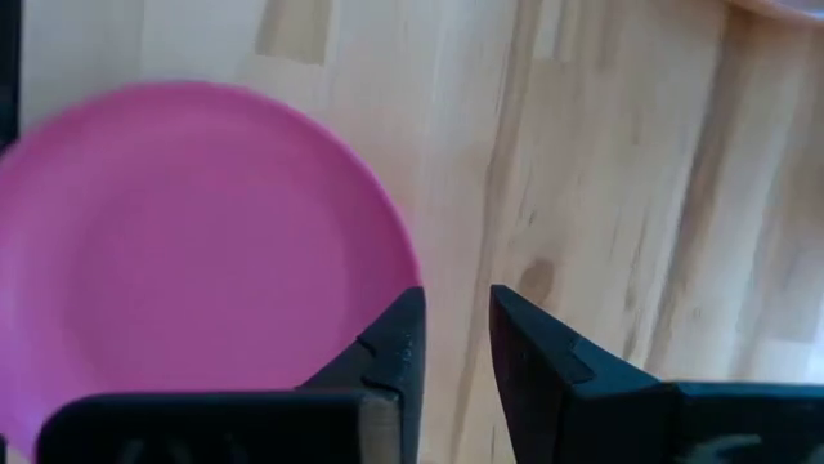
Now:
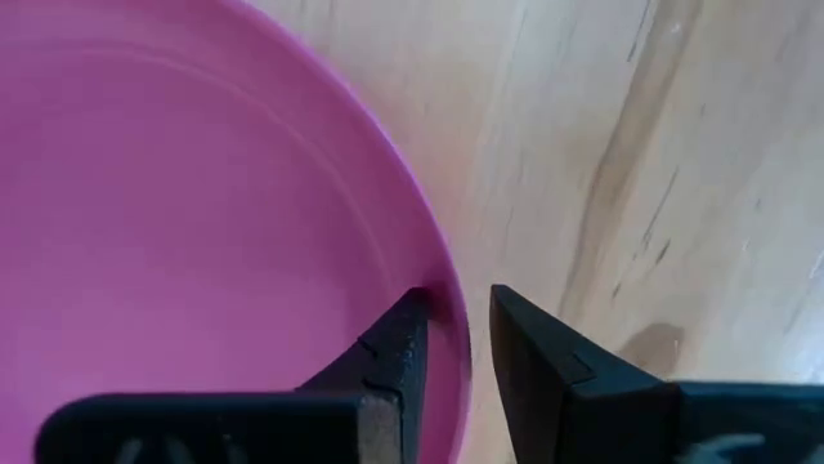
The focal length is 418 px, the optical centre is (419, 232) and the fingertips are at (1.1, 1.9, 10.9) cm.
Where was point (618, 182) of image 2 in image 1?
[502, 178]
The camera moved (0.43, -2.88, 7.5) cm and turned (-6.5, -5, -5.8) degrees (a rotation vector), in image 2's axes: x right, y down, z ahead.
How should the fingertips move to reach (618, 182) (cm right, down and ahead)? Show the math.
Same point in image 1: (502, 178)
Lens distortion: small
Without the rotation = (502, 178) rotated by (6.5, 5, 5.8) degrees = (551, 138)
Shift in x = 551 − 618 = -67 px
Pixels from centre = 551 − 419 = 132 px
Depth = (focal length × move right − pixels from centre × move ahead) / shift = (418 × 0.43 − 132 × 7.5) / (-67) = (179.74 − 990) / (-67) = -810.26 / (-67) = 12.1 cm
Right of the camera = (x − centre x) × depth / focal length = (618 − 419) × 12.1 / 418 = 5.8 cm
Down from the camera = (y − centre y) × depth / focal length = (182 − 232) × 12.1 / 418 = -1.4 cm
From the fingertips = (right, down, depth) − fingertips = (5.8, -1.4, 12.1) − (1.1, 1.9, 10.9) = (4.7, -3.3, 1.2) cm
Between the fingers? no
